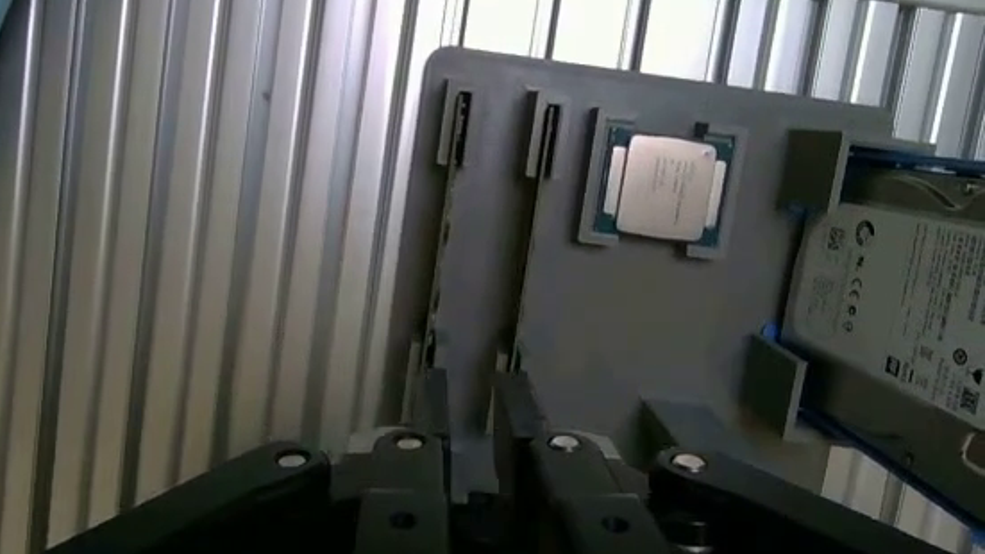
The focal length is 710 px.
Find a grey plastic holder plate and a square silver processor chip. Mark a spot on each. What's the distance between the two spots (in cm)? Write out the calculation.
Grey plastic holder plate: at (630, 320), depth ≈ 31.2 cm
Square silver processor chip: at (669, 170), depth ≈ 29.3 cm
Gap in the image plane ≈ 6.7 cm
Depth gap = 31.2 - 29.3 = 1.9 cm
Distance = √(gap in the image plane² + depth gap²) = √(6.7² + 1.9²) = 7.0 cm
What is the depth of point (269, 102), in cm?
31.3
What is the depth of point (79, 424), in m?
0.319
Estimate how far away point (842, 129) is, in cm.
30.6
